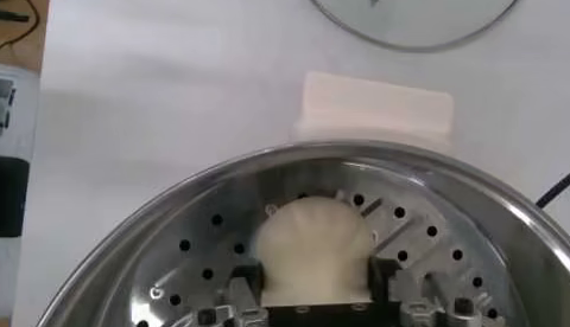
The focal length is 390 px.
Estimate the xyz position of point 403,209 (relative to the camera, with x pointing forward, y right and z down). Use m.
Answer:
(0.255, 0.078, 0.030)

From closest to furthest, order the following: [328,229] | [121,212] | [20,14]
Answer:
[328,229], [121,212], [20,14]

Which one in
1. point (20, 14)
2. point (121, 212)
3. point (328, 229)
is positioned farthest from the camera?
point (20, 14)

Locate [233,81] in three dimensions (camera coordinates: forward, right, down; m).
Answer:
(0.372, -0.048, -0.077)

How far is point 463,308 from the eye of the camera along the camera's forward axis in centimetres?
15.0

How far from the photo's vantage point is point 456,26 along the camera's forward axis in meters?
0.380

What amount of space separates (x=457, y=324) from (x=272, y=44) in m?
0.299

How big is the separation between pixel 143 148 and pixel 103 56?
95mm

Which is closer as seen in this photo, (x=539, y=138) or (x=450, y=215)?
(x=450, y=215)

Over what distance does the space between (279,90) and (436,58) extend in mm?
157

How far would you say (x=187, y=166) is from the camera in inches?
14.54

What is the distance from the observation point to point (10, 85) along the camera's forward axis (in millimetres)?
888

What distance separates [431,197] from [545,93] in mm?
238

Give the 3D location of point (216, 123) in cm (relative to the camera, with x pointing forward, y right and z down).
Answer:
(37.1, -6.4, -3.7)

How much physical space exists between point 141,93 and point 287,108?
137 millimetres

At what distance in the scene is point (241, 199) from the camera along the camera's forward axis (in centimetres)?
25.1

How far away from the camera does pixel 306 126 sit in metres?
0.187

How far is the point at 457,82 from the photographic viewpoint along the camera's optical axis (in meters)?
0.385

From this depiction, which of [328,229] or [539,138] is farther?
[539,138]

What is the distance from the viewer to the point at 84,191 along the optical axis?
14.46 inches

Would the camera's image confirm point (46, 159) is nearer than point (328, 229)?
No

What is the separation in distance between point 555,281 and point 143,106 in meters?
0.342

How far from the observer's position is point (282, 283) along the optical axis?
22.9 cm
